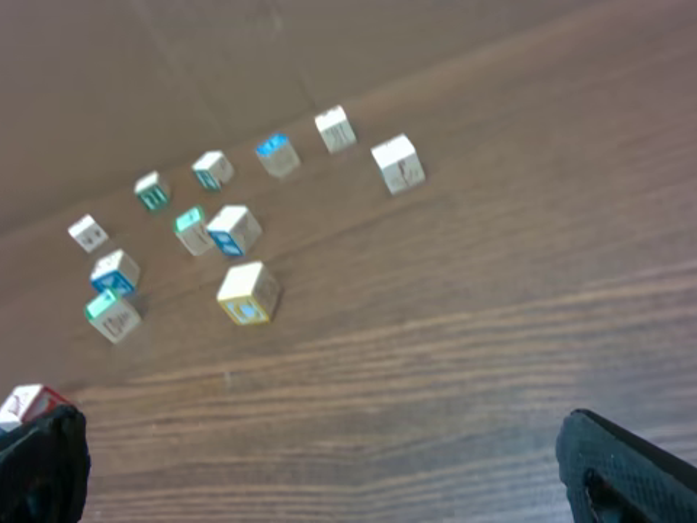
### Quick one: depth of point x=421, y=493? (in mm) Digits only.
208

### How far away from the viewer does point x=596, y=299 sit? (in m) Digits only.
0.243

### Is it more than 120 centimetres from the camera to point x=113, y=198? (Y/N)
N

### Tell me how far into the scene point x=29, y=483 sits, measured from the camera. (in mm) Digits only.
71

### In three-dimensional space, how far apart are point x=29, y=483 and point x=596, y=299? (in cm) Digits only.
24.6

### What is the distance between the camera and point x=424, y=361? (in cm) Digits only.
25.8

